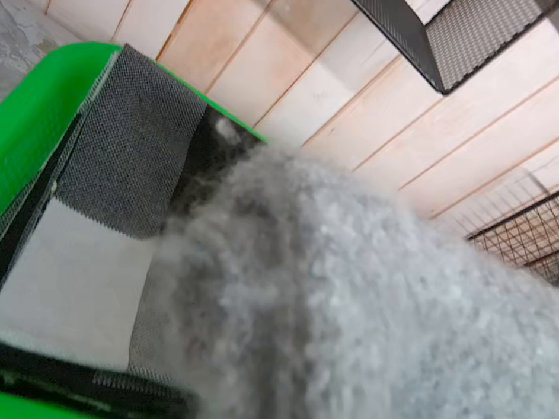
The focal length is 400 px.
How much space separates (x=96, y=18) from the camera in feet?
1.41

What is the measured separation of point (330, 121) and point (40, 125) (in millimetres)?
314

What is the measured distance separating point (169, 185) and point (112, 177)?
0.04m

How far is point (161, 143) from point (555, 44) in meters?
0.40

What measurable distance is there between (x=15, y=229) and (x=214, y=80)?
27.8 cm

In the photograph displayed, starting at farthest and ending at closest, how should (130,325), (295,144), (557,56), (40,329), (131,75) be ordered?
1. (295,144)
2. (557,56)
3. (131,75)
4. (130,325)
5. (40,329)

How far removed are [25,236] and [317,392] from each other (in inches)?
9.46

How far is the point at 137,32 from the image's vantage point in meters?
0.44

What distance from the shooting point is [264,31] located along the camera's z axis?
418 mm

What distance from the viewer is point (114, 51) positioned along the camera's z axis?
0.31m

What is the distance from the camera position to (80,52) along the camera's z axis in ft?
0.98

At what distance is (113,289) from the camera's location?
270 mm

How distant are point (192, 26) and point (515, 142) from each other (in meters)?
0.40

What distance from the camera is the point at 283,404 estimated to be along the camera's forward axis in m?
0.08

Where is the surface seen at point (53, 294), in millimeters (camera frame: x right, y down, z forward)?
(-131, 45, 241)

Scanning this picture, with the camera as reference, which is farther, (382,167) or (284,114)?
(382,167)

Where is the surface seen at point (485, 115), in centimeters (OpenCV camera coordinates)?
(24.4, -10.5, 45.5)

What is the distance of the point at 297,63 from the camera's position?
440 mm

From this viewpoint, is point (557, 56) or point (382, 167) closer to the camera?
point (557, 56)

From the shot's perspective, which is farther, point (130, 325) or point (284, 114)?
point (284, 114)

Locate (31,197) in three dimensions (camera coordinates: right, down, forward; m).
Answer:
(-0.164, -0.008, 0.271)

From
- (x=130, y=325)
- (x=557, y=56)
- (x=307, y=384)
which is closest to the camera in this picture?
(x=307, y=384)

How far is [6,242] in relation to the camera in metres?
0.25
